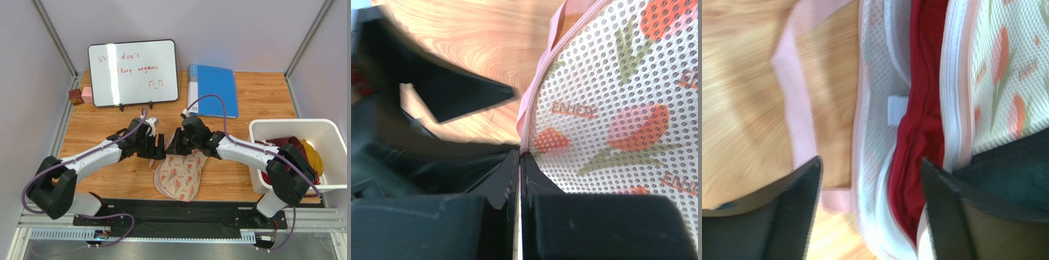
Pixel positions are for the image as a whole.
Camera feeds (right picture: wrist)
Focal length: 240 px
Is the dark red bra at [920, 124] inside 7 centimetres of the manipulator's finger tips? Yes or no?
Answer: yes
